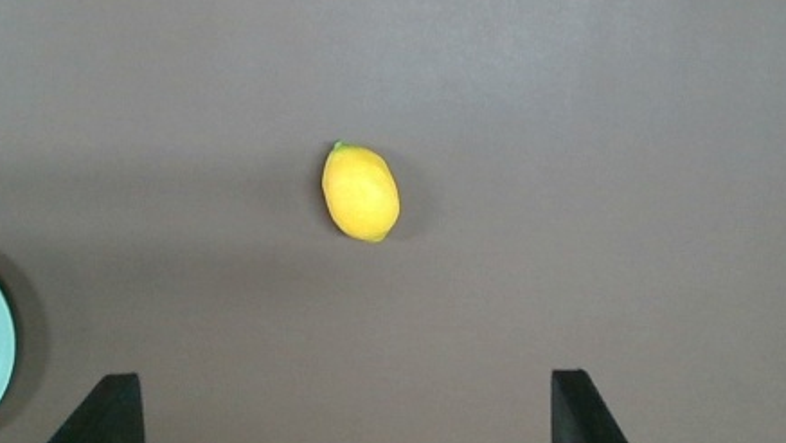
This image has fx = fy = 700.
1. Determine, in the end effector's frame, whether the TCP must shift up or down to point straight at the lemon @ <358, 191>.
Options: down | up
down
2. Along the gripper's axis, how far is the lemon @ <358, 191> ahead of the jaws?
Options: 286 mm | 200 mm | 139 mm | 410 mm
410 mm
